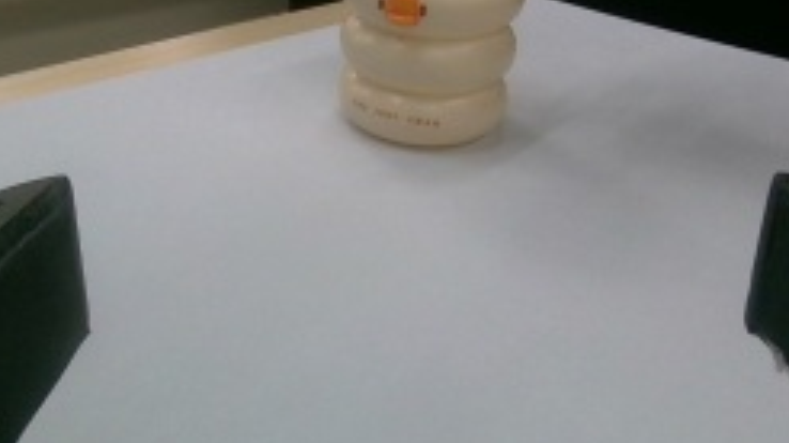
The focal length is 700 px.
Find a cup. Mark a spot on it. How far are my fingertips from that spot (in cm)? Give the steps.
Where the fingertips would meet: at (403, 201), depth ≈ 11.4 cm
Cup: at (424, 33), depth ≈ 36.2 cm
Forward = object depth - fingertip depth = 36.2 - 11.4 = 24.8 cm
Right of the fingertips ≈ 3.2 cm
Down from the fingertips ≈ -7.1 cm
Distance = √(forward² + right² + down²) = √(24.8² + 3.2² + (-7.1)²) = 26.0 cm
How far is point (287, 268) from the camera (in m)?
0.297
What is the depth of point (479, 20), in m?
0.361
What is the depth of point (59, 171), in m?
0.358
